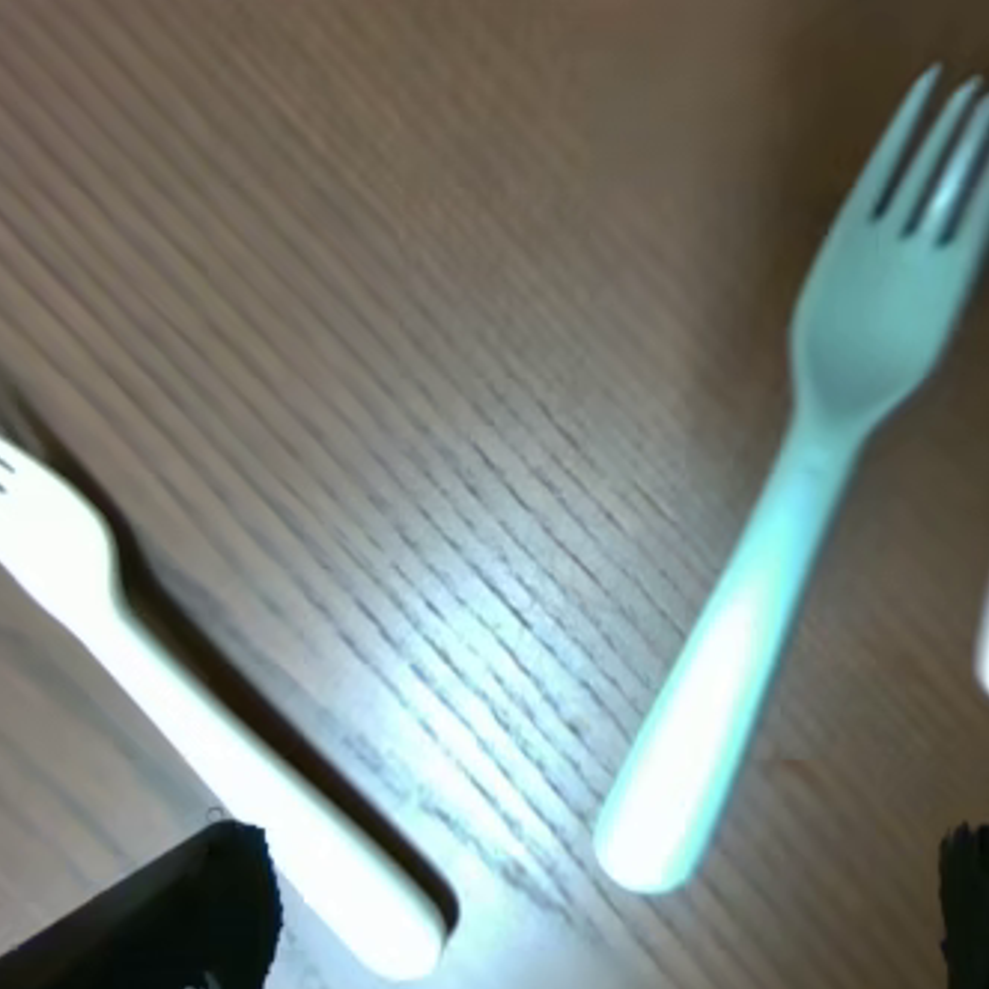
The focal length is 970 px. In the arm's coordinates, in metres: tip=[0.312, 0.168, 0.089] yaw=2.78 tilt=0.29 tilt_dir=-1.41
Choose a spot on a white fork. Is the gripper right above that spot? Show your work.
White fork: at (10, 501)
Going straight down, the gripper lands at: (666, 605)
Error right in the picture ≈ -0.144 m
Error up in the picture ≈ 0.016 m
Picture right, in the arm's axes = (cos(yaw), sin(yaw)) = (cos(2.78), sin(2.78)) = (-0.935, 0.354)
Picture up, in the arm's axes = (-sin(yaw), cos(yaw)) = (-0.354, -0.935)
Move = error right × picture right + error up × picture up = -0.144 × (-0.935, 0.354) + 0.016 × (-0.354, -0.935) = (0.129, -0.066) m
Goal = tip + move = (0.312, 0.168) + (0.129, -0.066) = (0.441, 0.102) m
Distance to move = √(0.129² + (-0.066)²) = 0.145 m
Lined up (within 0.02 m)? 0.145 ≥ 0.02, so no
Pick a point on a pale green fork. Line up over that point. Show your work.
Pale green fork: at (904, 248)
Going straight down, the gripper lands at: (666, 605)
Error right in the picture ≈ 0.040 m
Error up in the picture ≈ 0.067 m
Picture right, in the arm's axes = (cos(yaw), sin(yaw)) = (cos(2.78), sin(2.78)) = (-0.935, 0.354)
Picture up, in the arm's axes = (-sin(yaw), cos(yaw)) = (-0.354, -0.935)
Move = error right × picture right + error up × picture up = 0.040 × (-0.935, 0.354) + 0.067 × (-0.354, -0.935) = (-0.061, -0.048) m
Goal = tip + move = (0.312, 0.168) + (-0.061, -0.048) = (0.251, 0.120) m
Distance to move = √((-0.061)² + (-0.048)²) = 0.078 m
Lined up before the move (within 0.02 m)? 0.078 ≥ 0.02, so no
